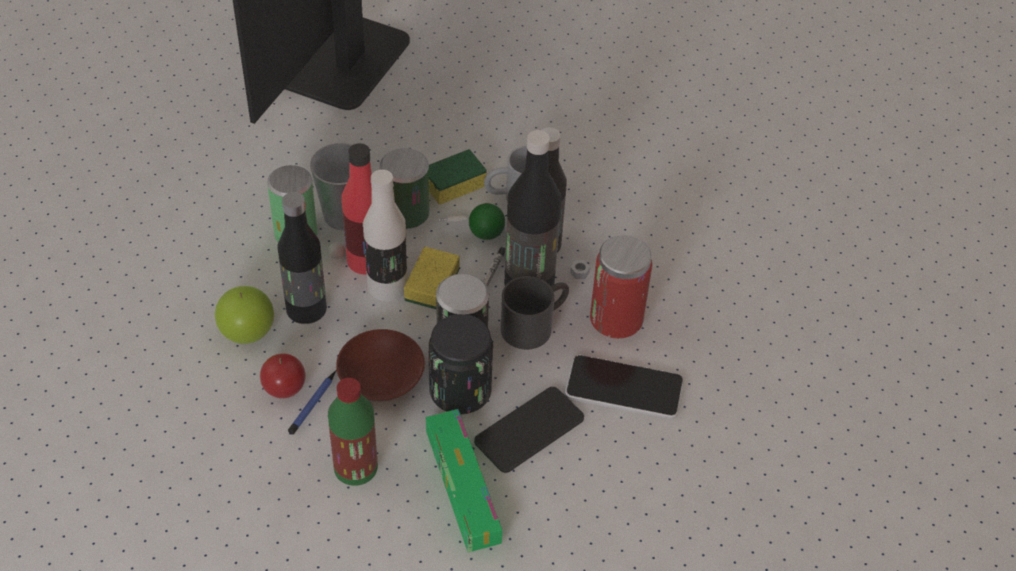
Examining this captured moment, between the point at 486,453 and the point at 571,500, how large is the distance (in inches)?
5.19

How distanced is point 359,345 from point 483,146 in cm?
46.7

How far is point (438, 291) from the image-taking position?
78.91 inches

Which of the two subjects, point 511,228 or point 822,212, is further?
point 822,212

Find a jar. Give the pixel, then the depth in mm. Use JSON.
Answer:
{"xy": [460, 363], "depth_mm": 1913}

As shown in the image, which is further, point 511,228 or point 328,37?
point 328,37

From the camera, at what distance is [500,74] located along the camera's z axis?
8.087ft

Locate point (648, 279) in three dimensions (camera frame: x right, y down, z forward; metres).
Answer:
(0.198, -0.008, 2.023)

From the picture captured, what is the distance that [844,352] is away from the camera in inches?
82.47

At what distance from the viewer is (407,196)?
2.166m

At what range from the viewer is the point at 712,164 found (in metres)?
2.339

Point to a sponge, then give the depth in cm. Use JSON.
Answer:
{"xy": [456, 176], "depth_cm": 225.2}

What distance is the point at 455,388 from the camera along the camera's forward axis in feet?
6.398

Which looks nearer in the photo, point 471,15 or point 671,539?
point 671,539

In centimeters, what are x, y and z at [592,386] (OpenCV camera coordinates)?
(11.9, 14.3, 203.1)

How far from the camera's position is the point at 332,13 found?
236.4 cm

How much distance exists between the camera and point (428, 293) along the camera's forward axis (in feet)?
6.901

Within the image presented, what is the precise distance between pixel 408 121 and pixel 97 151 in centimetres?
50.4

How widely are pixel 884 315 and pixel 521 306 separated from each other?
543mm
